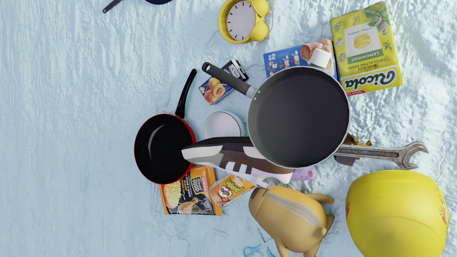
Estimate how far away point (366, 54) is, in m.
0.68
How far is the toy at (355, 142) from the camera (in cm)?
74.8
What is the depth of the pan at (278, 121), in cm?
68.7
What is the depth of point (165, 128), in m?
0.94
